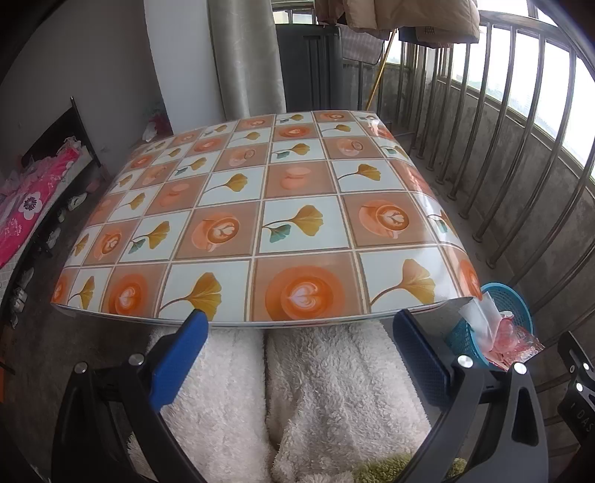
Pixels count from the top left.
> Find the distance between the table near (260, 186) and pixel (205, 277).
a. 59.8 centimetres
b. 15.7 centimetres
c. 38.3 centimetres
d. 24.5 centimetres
b.
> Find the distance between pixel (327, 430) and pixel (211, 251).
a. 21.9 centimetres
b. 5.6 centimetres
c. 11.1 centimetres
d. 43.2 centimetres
a.
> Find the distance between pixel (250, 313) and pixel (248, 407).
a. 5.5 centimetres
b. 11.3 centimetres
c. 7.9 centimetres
b.
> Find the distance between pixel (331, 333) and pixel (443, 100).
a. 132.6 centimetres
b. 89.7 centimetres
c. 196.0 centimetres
a.
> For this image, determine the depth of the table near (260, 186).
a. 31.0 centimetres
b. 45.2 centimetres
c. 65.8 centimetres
a.
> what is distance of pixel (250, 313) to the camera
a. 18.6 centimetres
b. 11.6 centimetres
a.
